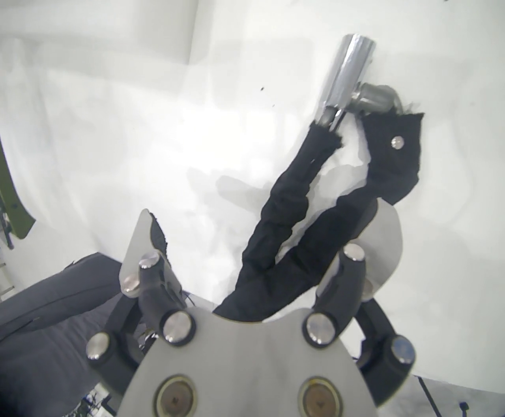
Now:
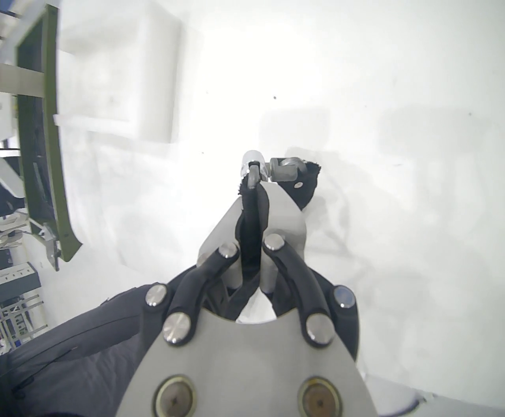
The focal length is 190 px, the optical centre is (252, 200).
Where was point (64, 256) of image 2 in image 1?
[17, 232]
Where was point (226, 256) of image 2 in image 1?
moved
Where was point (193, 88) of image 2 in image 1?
out of view
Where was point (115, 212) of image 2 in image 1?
[82, 181]
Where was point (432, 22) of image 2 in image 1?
out of view
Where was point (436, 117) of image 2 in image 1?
out of view
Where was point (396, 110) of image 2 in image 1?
out of view
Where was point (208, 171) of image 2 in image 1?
[269, 125]
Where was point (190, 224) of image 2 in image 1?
[221, 209]
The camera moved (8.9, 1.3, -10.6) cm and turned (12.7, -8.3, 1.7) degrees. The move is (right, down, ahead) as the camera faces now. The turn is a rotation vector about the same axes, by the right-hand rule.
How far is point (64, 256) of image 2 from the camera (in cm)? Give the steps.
Same point in image 1: (17, 232)
Lens distortion: too large to triangulate
Estimated depth ≈ 53.2 cm
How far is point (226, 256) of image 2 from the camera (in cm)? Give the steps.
Same point in image 1: it moved, so can't triangulate
Estimated depth ≈ 8.2 cm
